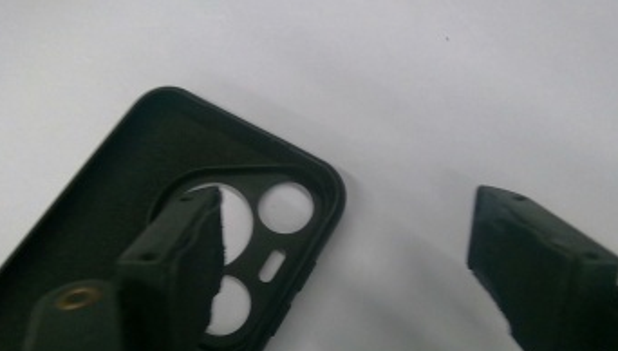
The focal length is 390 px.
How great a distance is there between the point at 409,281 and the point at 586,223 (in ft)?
0.196

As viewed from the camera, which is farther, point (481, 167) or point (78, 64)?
point (78, 64)

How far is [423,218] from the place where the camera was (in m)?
0.126

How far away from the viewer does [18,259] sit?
4.94 inches

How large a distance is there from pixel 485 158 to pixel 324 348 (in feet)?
0.266

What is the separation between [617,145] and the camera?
0.132 m

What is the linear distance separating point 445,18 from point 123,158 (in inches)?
5.19

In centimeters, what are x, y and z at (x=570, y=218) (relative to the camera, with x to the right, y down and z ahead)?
(8.3, 1.4, 12.3)

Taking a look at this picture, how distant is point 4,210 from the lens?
5.25 inches

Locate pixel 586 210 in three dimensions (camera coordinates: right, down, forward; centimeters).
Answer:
(8.9, 1.1, 12.4)

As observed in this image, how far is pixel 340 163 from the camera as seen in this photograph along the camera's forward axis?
13.4 centimetres

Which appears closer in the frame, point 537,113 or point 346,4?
point 537,113

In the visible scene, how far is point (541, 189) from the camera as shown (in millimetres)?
127

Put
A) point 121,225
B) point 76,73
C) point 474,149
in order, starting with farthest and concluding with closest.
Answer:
point 76,73 > point 474,149 > point 121,225

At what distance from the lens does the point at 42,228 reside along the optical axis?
12.9 centimetres

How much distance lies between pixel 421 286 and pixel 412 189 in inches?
1.24

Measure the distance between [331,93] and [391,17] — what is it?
0.042m

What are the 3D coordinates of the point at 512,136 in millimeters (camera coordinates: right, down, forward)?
(70, -13, 135)

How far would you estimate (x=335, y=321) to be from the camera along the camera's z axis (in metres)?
0.115

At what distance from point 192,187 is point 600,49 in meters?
0.156

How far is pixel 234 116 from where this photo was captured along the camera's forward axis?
0.141m

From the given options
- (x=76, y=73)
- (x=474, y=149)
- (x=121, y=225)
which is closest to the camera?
(x=121, y=225)
